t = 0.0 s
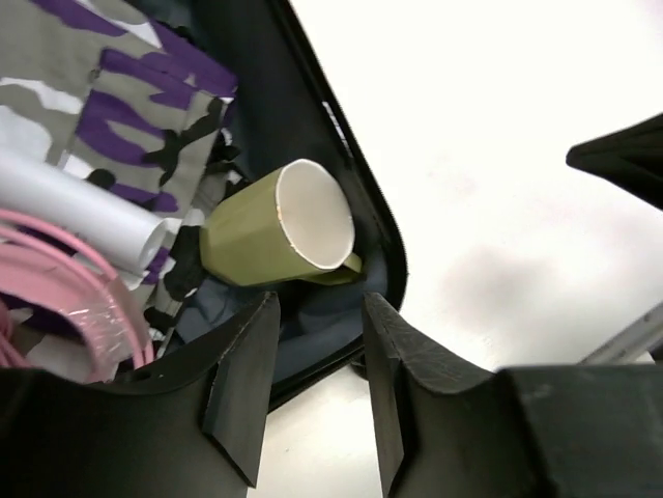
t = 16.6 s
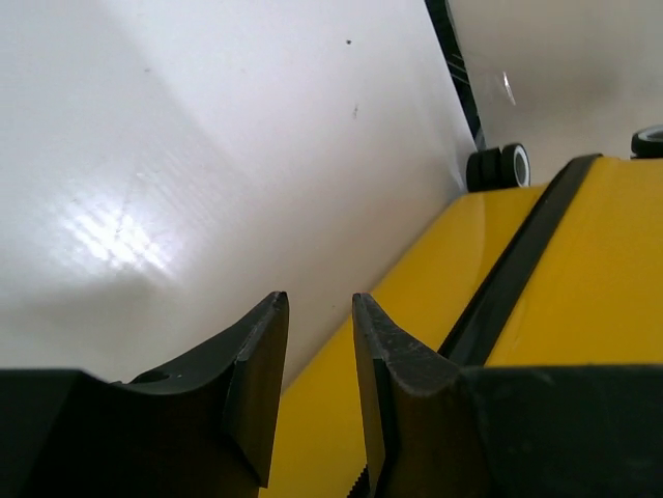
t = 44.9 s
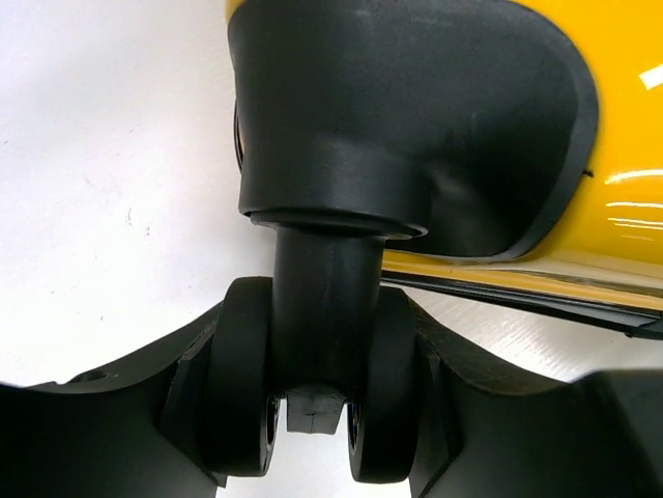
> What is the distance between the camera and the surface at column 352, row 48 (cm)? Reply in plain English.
Estimated at 7.3 centimetres.
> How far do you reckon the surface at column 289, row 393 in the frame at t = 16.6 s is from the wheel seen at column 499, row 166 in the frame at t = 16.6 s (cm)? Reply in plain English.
It comes to 29.3 centimetres.
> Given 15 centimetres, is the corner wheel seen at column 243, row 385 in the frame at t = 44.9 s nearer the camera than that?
yes
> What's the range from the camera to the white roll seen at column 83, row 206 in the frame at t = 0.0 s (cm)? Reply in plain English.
Roughly 27.6 centimetres.
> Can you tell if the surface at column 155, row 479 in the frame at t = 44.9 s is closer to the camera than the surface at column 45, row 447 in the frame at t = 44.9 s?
no
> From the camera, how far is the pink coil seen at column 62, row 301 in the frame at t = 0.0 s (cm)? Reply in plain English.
Approximately 21.0 centimetres.
